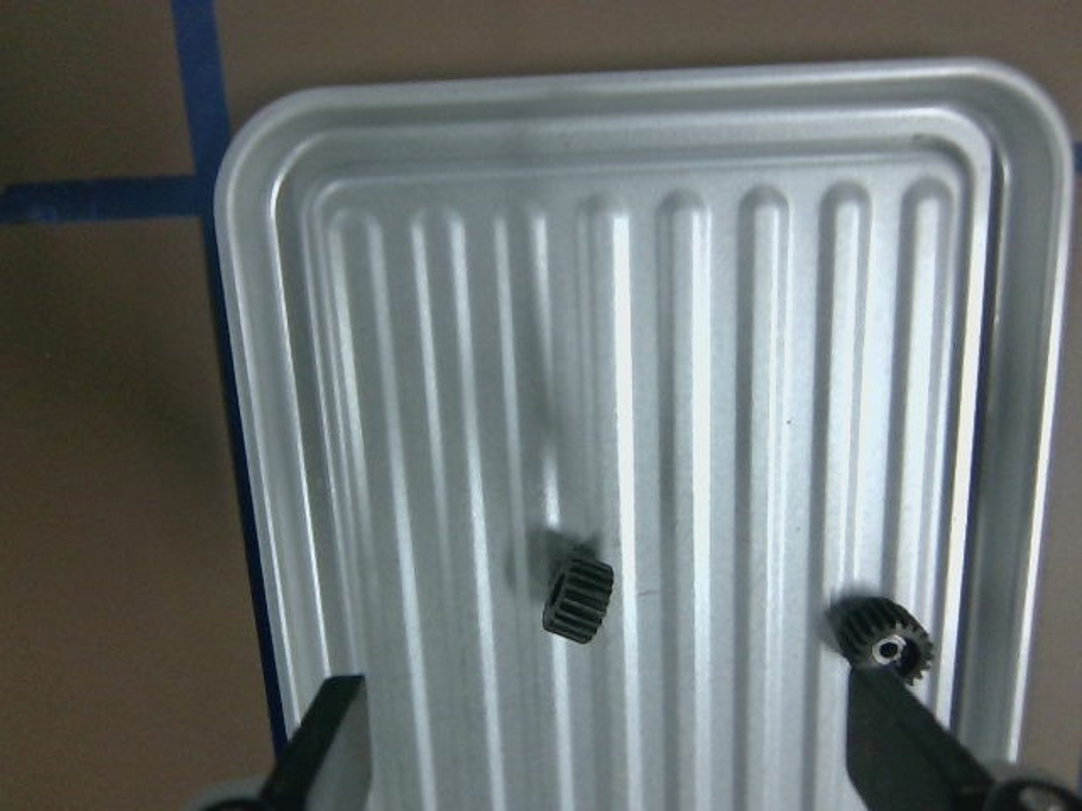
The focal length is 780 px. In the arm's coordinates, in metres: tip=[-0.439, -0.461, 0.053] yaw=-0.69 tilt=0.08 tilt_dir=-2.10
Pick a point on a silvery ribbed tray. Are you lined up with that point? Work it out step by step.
Silvery ribbed tray: pixel (254, 169)
Spot straight below the gripper: (590, 608)
Error right in the image ≈ -0.077 m
Error up in the image ≈ 0.109 m
Image right, in the arm's axes = (cos(yaw), sin(yaw)) = (cos(-0.69), sin(-0.69)) = (0.771, -0.637)
Image up, in the arm's axes = (-sin(yaw), cos(yaw)) = (0.637, 0.771)
Move = error right * image right + error up * image up = -0.077 * (0.771, -0.637) + 0.109 * (0.637, 0.771) = (0.010, 0.133) m
Target = tip + move = (-0.439, -0.461) + (0.010, 0.133) = (-0.429, -0.328) m
Length of the move = sqrt(0.010^2 + 0.133^2) = 0.133 m
Lined up (within 0.02 m)? 0.133 >= 0.02, so no
